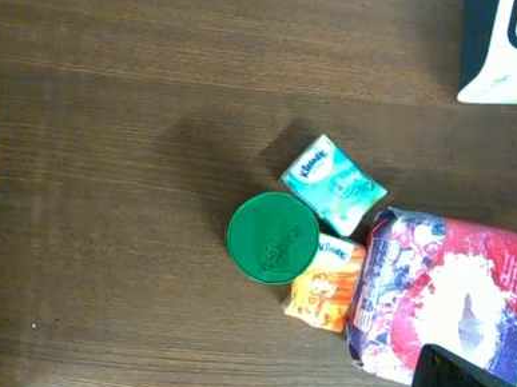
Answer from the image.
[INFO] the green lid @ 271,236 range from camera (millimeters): 310
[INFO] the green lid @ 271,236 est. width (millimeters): 64
